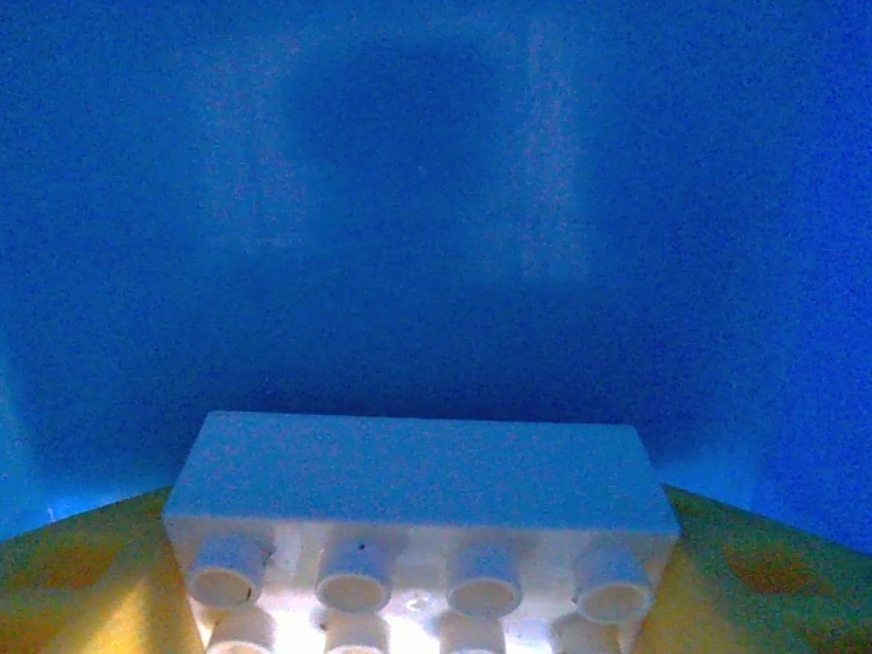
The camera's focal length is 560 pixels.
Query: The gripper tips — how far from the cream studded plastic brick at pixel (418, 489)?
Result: 2.8 centimetres.
